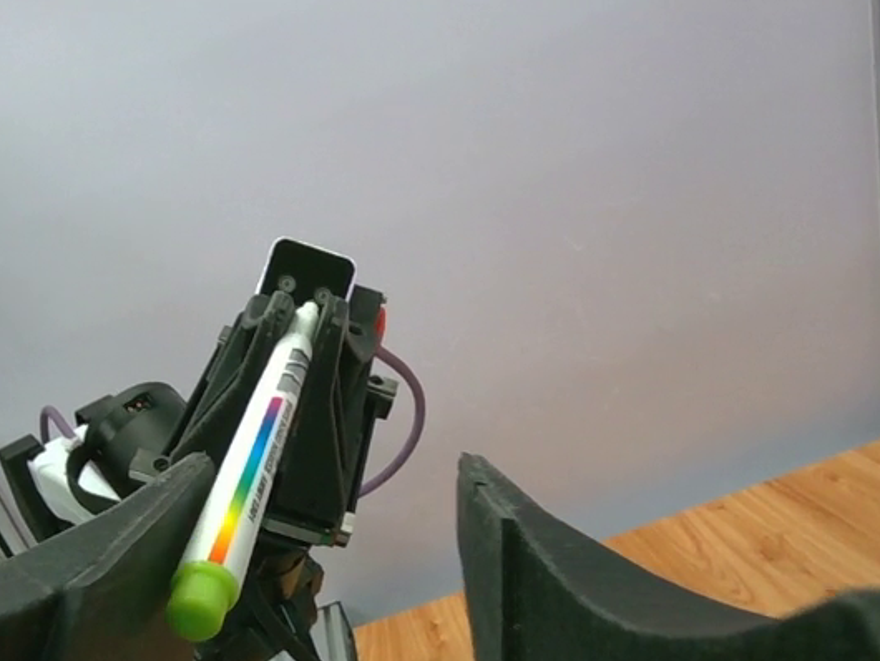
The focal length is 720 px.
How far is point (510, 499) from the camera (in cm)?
11.7
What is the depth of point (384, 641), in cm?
76.3
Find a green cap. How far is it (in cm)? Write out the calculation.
Location: (206, 583)
Edge pixels: (181, 636), (217, 565)
Size in the image = sqrt((217 - 181)**2 + (636 - 565)**2) = 80 px
Physical size ~ 1.2 cm
Depth = focal length * physical size / size in the image = 720 * 1.2 / 80 = 10.8 cm
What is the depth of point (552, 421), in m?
0.800
